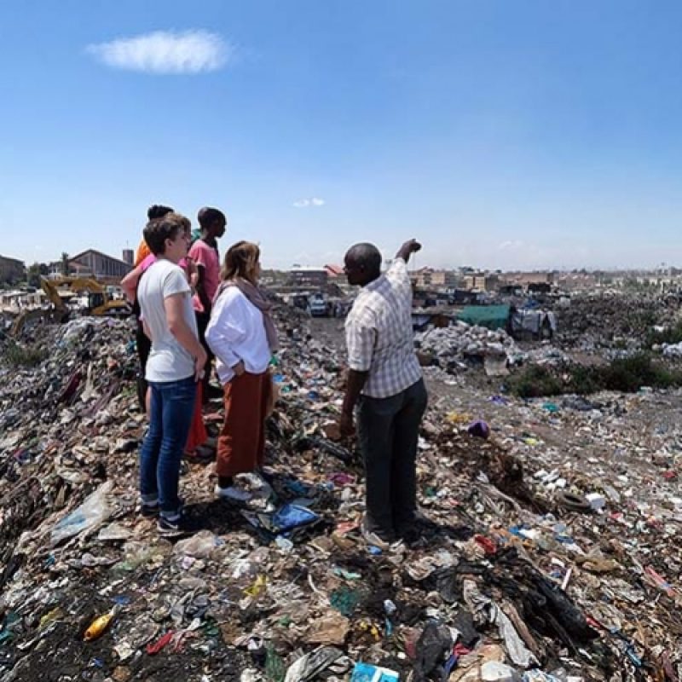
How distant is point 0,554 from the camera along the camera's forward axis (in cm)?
325

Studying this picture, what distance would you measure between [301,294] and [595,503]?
29.1 metres

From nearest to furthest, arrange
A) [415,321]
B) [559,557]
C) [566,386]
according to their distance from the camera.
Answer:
1. [559,557]
2. [566,386]
3. [415,321]

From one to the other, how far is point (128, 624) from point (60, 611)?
328 mm

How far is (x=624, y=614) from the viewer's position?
2939mm

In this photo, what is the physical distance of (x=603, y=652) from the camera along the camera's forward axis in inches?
93.2

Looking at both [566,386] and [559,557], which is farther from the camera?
[566,386]

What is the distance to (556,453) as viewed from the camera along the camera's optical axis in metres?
6.70

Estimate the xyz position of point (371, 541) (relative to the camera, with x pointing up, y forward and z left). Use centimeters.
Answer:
(-102, 278, -15)

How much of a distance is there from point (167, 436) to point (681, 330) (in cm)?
2229

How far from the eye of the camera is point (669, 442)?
7625 millimetres

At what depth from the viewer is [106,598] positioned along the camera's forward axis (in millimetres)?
2312

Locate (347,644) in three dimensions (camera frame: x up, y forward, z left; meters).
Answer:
(-1.14, 2.04, -0.02)

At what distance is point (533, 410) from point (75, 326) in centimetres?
822

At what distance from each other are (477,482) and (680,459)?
404 cm

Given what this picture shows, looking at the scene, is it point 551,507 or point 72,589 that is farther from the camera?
point 551,507

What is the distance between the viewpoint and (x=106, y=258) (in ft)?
175

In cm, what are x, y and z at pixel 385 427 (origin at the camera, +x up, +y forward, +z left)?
(-43, 272, -22)

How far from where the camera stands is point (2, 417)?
6766 mm

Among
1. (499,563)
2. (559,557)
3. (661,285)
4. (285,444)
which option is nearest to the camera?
(499,563)

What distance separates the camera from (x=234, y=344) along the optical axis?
2.88 metres

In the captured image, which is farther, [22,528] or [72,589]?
[22,528]

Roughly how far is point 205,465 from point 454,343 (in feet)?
43.6
